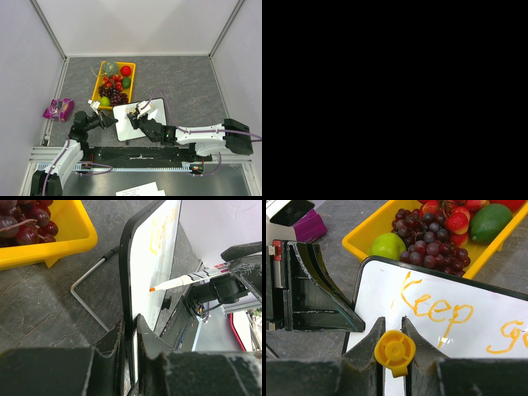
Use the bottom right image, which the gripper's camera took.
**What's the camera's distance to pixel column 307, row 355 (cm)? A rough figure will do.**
Pixel column 307, row 355 has a depth from the camera of 35 centimetres.

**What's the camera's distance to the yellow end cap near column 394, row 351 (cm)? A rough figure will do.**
The yellow end cap near column 394, row 351 has a depth from the camera of 8 centimetres.

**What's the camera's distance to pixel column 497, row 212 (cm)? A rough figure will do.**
Pixel column 497, row 212 has a depth from the camera of 35 centimetres.

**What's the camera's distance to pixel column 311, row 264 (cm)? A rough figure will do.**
Pixel column 311, row 264 has a depth from the camera of 22 centimetres.

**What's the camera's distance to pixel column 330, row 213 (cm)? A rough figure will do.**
Pixel column 330, row 213 has a depth from the camera of 55 centimetres.

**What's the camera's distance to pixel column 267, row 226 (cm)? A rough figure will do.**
Pixel column 267, row 226 has a depth from the camera of 20 centimetres.

